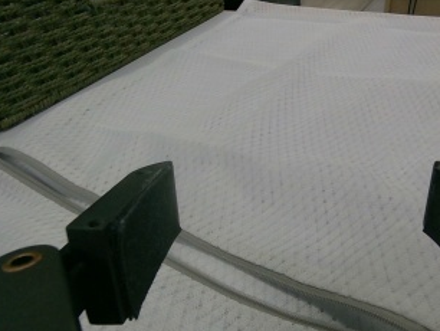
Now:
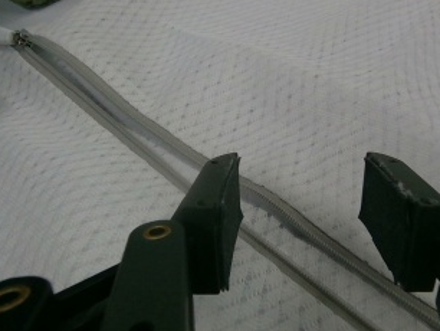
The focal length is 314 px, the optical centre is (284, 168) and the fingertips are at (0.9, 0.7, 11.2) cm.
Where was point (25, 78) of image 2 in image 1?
out of view
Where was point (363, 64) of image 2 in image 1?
[232, 131]
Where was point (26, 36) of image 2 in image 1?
out of view
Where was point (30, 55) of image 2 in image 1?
out of view
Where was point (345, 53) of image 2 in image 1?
[220, 126]
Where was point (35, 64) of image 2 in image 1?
out of view
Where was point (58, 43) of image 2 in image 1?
[17, 149]
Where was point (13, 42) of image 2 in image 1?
out of view
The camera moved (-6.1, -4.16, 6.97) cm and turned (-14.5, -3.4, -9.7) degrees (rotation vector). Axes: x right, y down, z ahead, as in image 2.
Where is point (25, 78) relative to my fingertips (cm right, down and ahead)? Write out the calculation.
Match in image 1: out of view, so can't triangulate
Estimated depth ≈ 17.1 cm
Right of the camera ≈ -14.3 cm
Down from the camera ≈ -4.9 cm
Offset = (right, down, depth) − fingertips = (-14.3, -4.9, 17.1) − (0.9, 0.7, 11.2) = (-15.2, -5.6, 5.9) cm
Would closing now pinch that exact spot? no
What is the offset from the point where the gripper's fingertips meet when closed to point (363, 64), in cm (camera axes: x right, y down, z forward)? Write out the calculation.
Match in image 1: (232, 131)
Lens distortion: small
With the camera's turn undone = (232, 131) rotated by (14.5, 3.4, 9.7) degrees = (262, 40)
Parallax in x = 262 − 363 = -101 px
Pixels from centre = 262 − 284 = -22 px
Depth = (focal length × move right − pixels from centre × move ahead) ÷ parallax = (314 × (-6.1) − (-22) × 6.97) ÷ (-101) = (-1915.4 − (-153.34)) ÷ (-101) = -1762.06 ÷ (-101) = 17.4 cm
Right of the camera = (x − centre x) × depth ÷ focal length = (363 − 284) × 17.4 ÷ 314 = 4.4 cm
Down from the camera = (y − centre y) × depth ÷ focal length = (64 − 168) × 17.4 ÷ 314 = -5.8 cm
Offset = (right, down, depth) − fingertips = (4.4, -5.8, 17.4) − (0.9, 0.7, 11.2) = (3.5, -6.5, 6.2) cm
Would closing now pinch that exact spot? no
